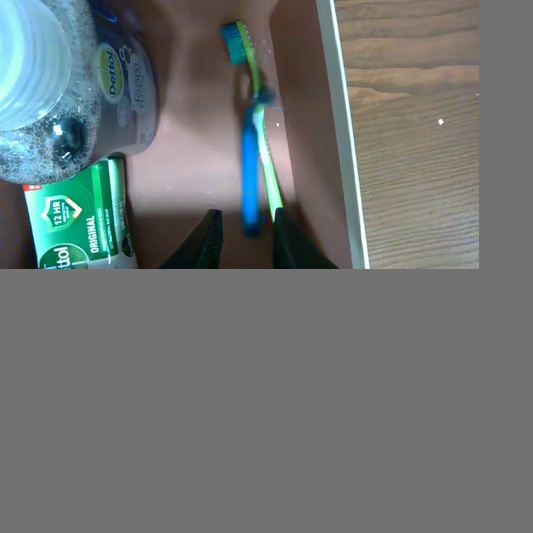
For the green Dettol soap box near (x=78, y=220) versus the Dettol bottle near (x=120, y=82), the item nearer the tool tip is the Dettol bottle.
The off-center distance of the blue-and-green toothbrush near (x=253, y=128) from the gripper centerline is 0.4 inches to the right.
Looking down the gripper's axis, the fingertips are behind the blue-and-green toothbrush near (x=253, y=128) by 4.0 inches.
